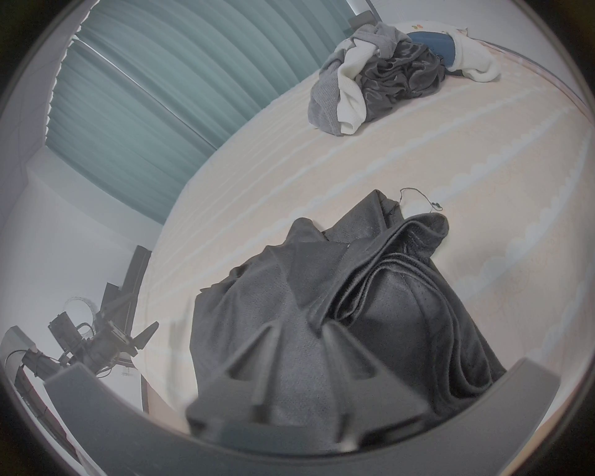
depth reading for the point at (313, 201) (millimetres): 199
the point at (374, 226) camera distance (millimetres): 120
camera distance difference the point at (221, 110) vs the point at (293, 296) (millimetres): 955
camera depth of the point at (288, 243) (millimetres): 174
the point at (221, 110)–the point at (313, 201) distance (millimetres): 1553
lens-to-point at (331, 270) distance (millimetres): 133
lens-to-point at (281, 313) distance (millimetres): 132
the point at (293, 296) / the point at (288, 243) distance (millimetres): 60
